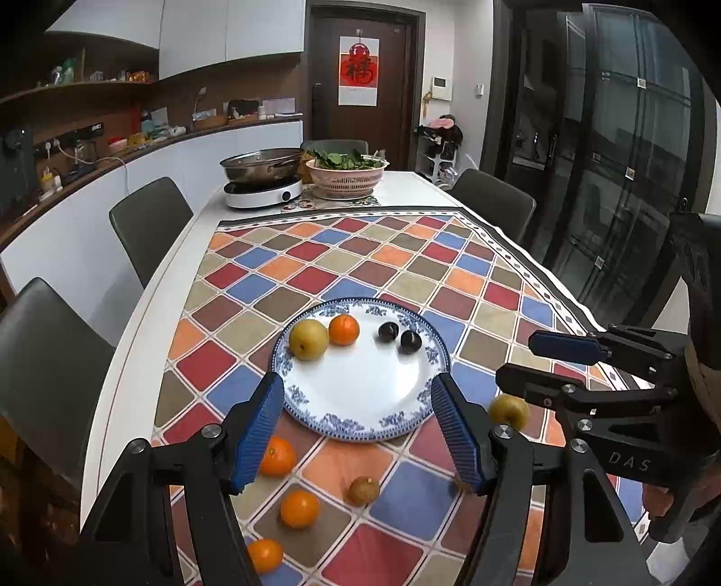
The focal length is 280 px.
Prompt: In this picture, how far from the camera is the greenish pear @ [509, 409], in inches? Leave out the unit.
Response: 9

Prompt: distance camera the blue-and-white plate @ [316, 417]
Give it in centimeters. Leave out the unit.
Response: 27

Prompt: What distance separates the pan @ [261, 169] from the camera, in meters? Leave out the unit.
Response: 0.66

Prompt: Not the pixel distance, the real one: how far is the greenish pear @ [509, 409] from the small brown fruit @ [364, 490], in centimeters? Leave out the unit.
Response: 16

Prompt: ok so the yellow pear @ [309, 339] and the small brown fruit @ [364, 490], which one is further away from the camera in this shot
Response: yellow pear

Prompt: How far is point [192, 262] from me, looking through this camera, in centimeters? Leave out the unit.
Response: 52

